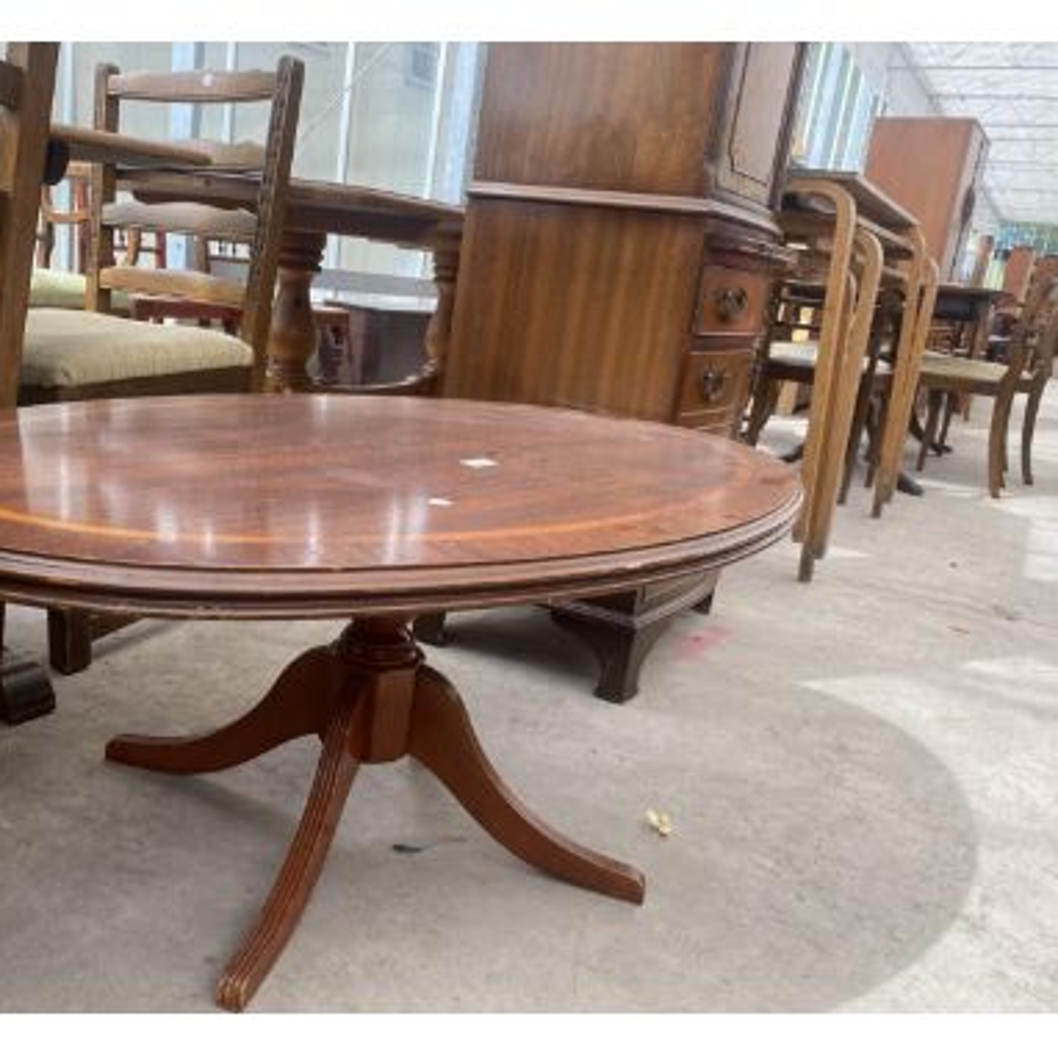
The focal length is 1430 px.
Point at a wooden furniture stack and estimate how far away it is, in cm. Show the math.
Location: (624, 256)
Opposite edges: (602, 693), (641, 45)
Apparent size = sqrt((641 - 602)**2 + (693 - 45)**2) = 649 px
Actual size ~ 102.5 cm
Depth = focal length * actual size / apparent size = 1430 * 102.5 / 649 = 225.8 cm
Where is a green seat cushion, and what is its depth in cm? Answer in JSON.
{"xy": [109, 350], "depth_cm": 207.0}
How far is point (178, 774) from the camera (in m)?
1.827
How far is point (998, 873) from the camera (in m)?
1.771
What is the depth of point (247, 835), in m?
1.728
